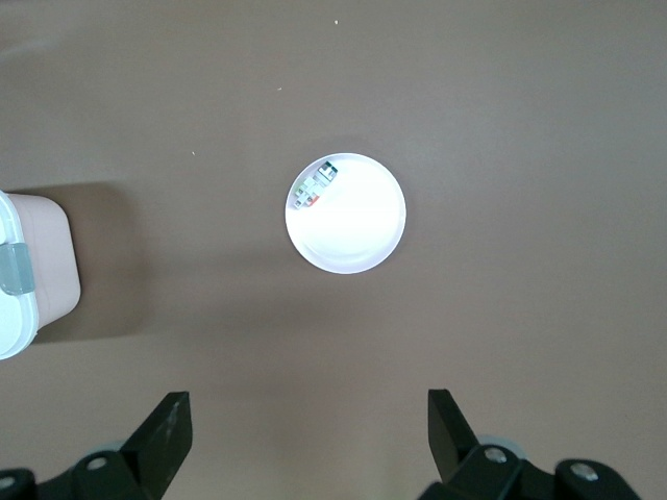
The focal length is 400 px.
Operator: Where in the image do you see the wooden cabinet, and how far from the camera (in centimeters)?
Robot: No wooden cabinet visible
Operator: The box — depth, in centimeters?
Robot: Roughly 51.8 cm
